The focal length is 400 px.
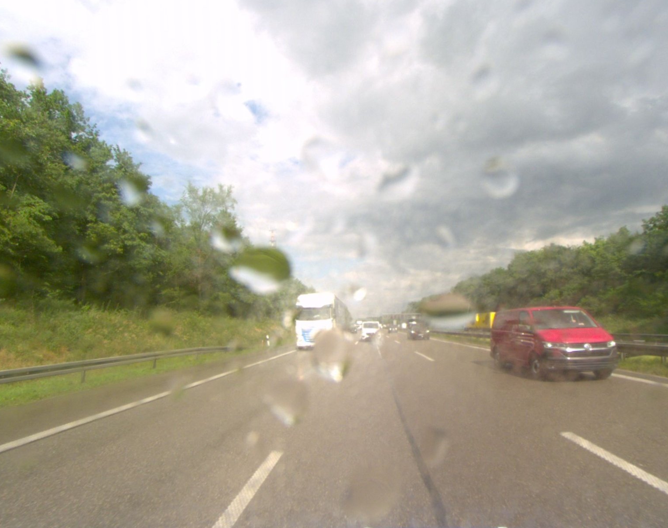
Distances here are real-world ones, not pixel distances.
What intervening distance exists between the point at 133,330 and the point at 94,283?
7.52m

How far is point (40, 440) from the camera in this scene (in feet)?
21.3

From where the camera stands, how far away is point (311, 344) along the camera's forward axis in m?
26.7

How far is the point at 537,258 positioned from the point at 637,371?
7344 centimetres

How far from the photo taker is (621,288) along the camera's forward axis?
178 ft

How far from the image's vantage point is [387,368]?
1437cm

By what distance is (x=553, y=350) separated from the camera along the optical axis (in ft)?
32.5

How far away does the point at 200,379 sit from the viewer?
1352 centimetres

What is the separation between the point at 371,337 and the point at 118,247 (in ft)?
73.3

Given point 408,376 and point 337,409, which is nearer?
point 337,409

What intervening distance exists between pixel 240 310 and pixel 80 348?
36.7 meters

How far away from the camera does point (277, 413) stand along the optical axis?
7518mm

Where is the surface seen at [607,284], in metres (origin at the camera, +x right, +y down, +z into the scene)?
(43.94, 3.36, 60.07)

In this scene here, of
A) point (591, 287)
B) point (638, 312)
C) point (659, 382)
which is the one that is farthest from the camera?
point (591, 287)

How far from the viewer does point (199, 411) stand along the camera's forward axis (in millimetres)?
8070

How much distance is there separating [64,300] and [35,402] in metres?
12.0

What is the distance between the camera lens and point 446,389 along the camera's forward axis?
9.26 m

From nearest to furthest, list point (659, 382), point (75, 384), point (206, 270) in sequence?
point (659, 382), point (75, 384), point (206, 270)

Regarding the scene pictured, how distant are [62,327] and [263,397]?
12828 millimetres

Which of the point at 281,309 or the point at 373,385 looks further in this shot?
the point at 281,309

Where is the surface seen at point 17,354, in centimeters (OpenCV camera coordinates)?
(-1094, 328, 1459)

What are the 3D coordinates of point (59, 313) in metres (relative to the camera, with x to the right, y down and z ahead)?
(-12.49, 2.45, 19.37)

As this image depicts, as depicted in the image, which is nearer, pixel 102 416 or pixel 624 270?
pixel 102 416
